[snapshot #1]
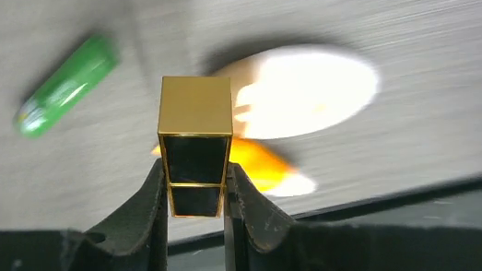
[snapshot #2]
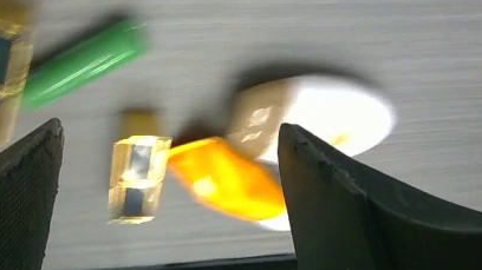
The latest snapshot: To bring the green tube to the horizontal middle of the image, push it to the right.
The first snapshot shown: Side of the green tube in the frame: left.
